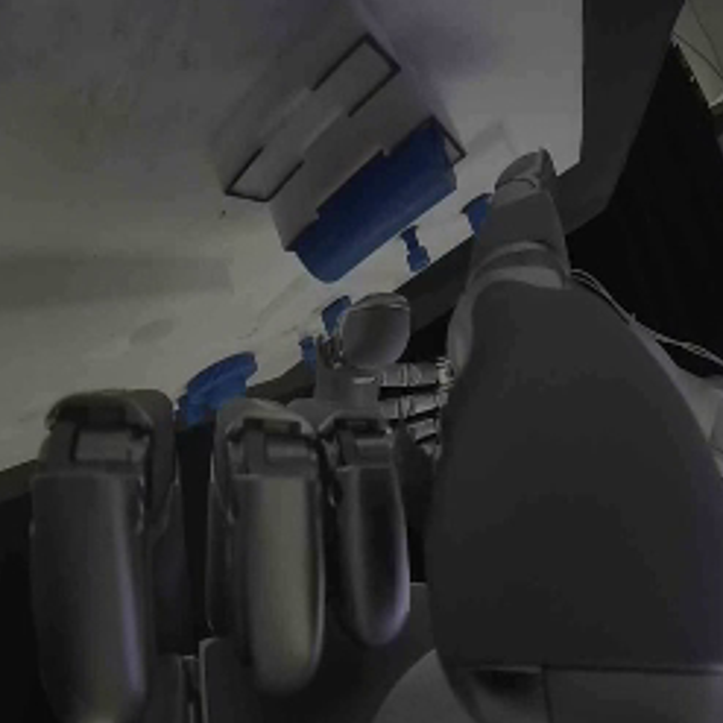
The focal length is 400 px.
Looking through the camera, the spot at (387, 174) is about 12.3 cm away.
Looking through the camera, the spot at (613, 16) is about 12.6 cm away.
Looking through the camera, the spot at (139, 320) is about 14.3 cm away.
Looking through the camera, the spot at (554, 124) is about 20.2 cm away.
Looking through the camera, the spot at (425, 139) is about 11.7 cm away.
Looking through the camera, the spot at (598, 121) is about 23.0 cm away.
